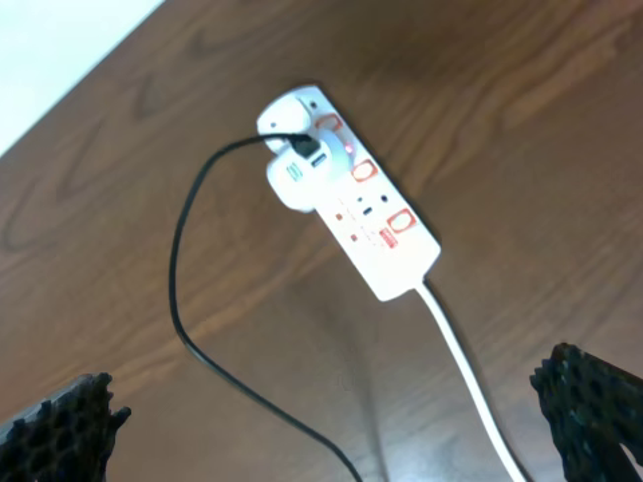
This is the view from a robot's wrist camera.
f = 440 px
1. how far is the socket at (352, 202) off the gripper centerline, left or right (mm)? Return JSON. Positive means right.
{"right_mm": 35}
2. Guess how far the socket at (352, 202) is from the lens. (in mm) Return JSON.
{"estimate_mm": 369}
